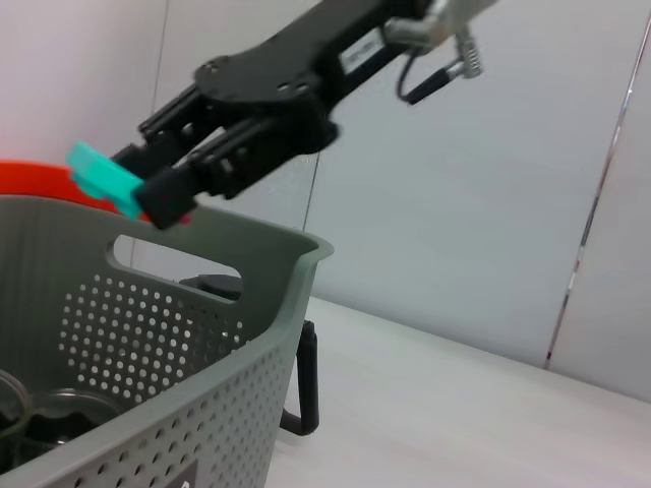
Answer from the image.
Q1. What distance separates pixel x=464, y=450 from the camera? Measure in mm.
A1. Approximately 561 mm.

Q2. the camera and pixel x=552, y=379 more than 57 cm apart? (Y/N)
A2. Y

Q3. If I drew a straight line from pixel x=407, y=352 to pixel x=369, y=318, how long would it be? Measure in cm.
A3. approx 11.3 cm

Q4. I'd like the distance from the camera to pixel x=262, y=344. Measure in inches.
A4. 11.7 in, roughly.

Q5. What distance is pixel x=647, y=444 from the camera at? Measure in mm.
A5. 660 mm from the camera.

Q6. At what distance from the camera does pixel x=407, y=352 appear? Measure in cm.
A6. About 78.2 cm from the camera.

